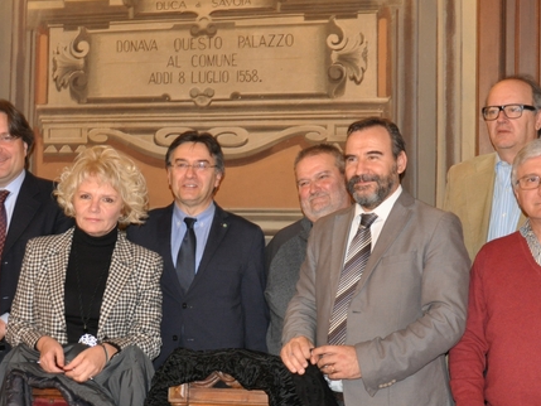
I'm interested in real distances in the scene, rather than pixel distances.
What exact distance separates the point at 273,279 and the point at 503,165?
96 centimetres

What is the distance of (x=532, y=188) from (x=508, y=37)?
4.87 feet

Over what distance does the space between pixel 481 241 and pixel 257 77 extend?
1766 millimetres

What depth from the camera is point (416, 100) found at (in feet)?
15.3

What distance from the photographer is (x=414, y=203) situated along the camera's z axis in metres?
3.12

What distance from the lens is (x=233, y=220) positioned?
3.51 meters

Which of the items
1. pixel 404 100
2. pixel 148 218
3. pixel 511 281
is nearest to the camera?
pixel 511 281

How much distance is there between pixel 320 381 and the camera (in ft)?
8.59

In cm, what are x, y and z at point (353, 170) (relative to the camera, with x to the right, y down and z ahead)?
(27, -11, 314)

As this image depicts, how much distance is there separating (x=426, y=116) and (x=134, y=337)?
224 centimetres

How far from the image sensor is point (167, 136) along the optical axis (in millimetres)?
4937

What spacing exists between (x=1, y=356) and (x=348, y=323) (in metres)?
1.30

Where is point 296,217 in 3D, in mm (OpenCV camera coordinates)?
(132, 72, 4774)

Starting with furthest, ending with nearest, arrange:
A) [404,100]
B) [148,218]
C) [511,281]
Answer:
[404,100], [148,218], [511,281]

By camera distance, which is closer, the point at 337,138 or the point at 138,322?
the point at 138,322

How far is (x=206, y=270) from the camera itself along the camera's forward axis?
3377 mm

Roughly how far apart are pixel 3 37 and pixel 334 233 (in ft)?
9.10

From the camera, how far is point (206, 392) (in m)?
2.64

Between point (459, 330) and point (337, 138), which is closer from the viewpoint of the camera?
point (459, 330)

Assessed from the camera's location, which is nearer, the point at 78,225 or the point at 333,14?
the point at 78,225

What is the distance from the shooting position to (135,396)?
278cm

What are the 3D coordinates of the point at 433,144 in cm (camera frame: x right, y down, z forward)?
(79, -29, 464)

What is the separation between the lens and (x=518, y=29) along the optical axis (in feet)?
13.7
